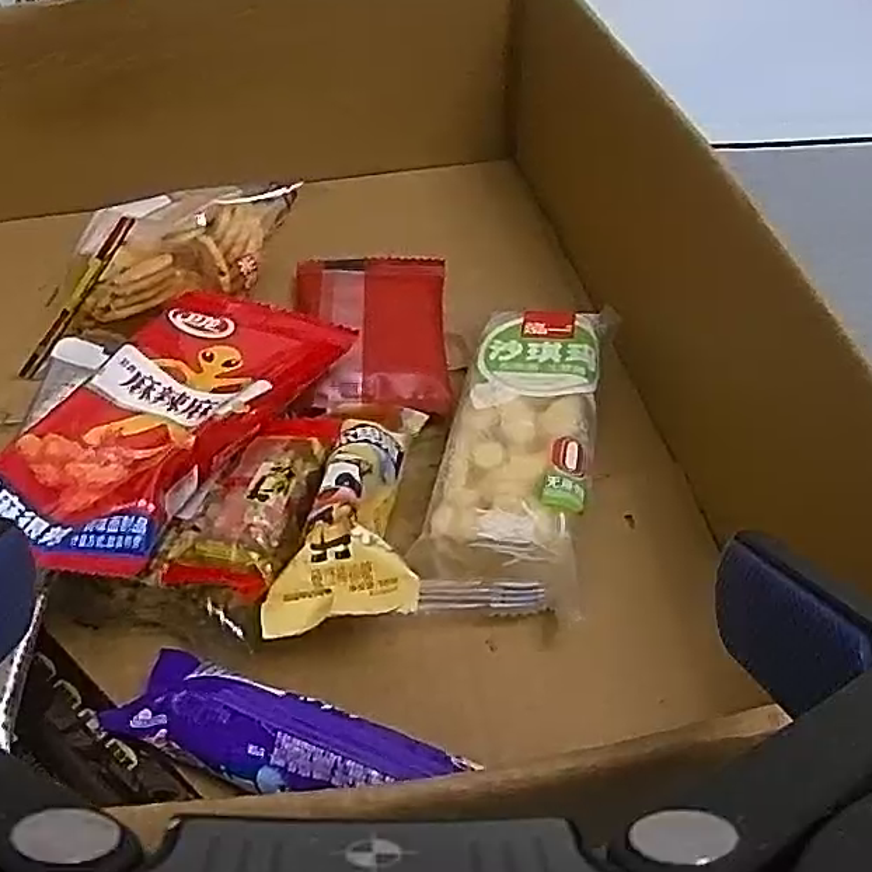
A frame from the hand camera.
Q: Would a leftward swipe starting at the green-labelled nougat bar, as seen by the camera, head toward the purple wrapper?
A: yes
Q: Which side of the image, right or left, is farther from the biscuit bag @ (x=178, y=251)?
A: right
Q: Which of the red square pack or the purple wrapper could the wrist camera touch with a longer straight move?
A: the red square pack
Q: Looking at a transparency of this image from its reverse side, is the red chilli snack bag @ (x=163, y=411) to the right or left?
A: right
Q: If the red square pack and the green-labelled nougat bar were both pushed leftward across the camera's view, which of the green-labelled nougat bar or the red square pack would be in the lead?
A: the red square pack
